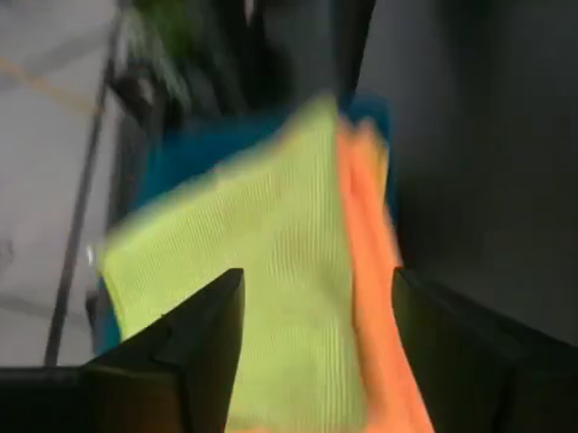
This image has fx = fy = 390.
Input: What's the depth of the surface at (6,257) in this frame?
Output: Approx. 1775 millimeters
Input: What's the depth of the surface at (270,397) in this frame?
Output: Approx. 164 millimeters
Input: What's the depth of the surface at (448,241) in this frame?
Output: Approx. 251 millimeters
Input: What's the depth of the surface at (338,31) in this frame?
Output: Approx. 150 millimeters
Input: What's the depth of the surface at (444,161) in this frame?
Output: Approx. 275 millimeters
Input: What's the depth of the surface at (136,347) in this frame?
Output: Approx. 63 millimeters
